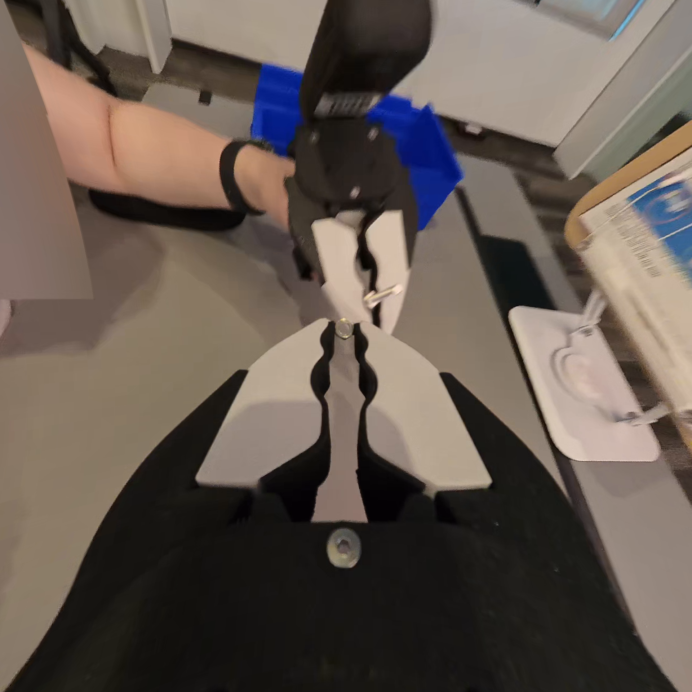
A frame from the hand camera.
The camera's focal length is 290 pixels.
depth from camera for point 643,616 28.2 cm.
Farther one, point 27,414 or point 278,20? Point 278,20.
Can you tell how far point 329,8 is from the camera? 11.9 cm.
What's the distance to point 592,357 from the camera position? 43.3 cm.
Is point 17,658 nearer the camera than point 365,476, or is it the reverse? Point 365,476.
